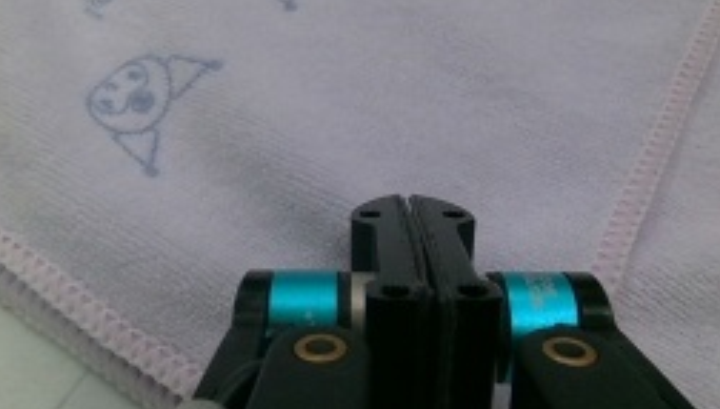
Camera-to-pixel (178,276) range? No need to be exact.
4in
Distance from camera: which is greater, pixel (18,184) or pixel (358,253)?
pixel (18,184)
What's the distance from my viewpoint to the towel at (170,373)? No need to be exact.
4in
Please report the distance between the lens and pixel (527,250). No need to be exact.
4in
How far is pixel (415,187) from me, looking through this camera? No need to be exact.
5in
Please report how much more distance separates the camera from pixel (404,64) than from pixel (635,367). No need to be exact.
3in
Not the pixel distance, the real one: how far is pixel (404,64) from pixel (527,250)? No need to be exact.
2in
